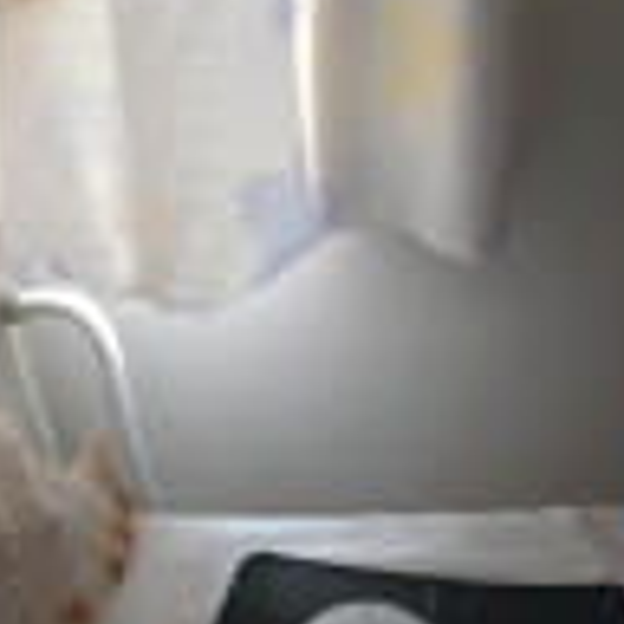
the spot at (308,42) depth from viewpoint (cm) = 42.5
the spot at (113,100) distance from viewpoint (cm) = 38.5
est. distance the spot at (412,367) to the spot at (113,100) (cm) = 39.2
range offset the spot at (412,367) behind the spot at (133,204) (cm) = 17.7
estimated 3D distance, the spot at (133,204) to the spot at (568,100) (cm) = 37.4
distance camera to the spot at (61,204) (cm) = 43.3
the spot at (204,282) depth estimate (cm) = 39.5
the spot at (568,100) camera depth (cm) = 45.0
